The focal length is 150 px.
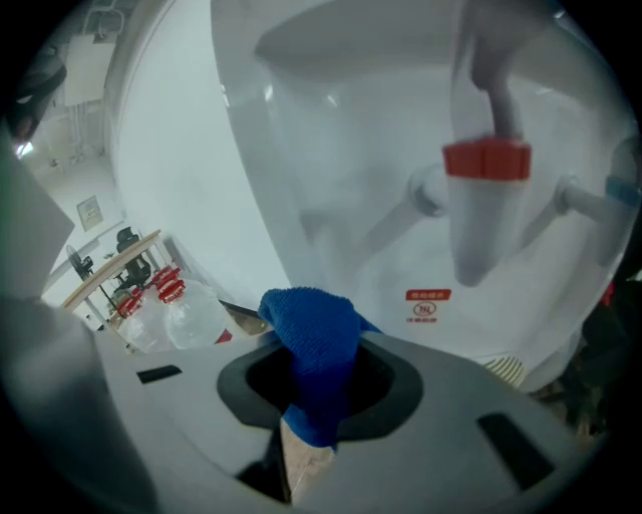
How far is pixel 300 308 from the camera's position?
7.9 cm

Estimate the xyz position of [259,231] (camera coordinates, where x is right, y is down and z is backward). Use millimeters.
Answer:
(-188, -66, -443)

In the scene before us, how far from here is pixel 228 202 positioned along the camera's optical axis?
43.6 centimetres

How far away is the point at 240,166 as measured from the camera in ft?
1.158

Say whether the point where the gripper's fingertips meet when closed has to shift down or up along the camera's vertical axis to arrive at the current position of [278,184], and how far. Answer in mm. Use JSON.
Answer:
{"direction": "up", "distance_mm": 221}

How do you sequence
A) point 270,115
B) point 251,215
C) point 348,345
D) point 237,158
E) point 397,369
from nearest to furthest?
point 397,369 → point 348,345 → point 270,115 → point 237,158 → point 251,215

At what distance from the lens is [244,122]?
28.4 centimetres

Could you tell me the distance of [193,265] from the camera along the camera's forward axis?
0.795 metres

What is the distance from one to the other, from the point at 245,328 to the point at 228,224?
59.4 centimetres

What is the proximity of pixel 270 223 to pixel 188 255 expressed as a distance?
0.767 metres

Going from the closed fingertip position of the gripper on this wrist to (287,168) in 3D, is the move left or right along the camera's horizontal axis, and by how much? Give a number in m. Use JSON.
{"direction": "left", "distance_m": 0.069}

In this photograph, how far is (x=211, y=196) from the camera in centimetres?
45.2

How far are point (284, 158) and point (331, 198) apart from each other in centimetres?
14.4

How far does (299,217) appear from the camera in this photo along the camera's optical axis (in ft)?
1.213

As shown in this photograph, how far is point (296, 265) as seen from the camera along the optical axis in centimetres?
44.7

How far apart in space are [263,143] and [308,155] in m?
0.124

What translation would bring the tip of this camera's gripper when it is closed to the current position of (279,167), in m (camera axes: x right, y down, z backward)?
(-0.089, -0.254, -0.214)

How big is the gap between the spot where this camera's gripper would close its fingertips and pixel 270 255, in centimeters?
40.2

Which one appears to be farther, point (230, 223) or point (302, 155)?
point (230, 223)

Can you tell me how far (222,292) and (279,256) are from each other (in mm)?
603

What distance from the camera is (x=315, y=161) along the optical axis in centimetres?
28.6

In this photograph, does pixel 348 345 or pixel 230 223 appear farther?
pixel 230 223

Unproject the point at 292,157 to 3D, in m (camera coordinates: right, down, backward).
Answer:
(-0.062, -0.211, -0.298)

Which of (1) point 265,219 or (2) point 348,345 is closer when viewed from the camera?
(2) point 348,345

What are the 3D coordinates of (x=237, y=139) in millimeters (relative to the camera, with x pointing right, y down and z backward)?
(-219, -300, -313)

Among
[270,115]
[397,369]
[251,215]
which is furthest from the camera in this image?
[251,215]

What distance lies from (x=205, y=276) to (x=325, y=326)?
3.299 ft
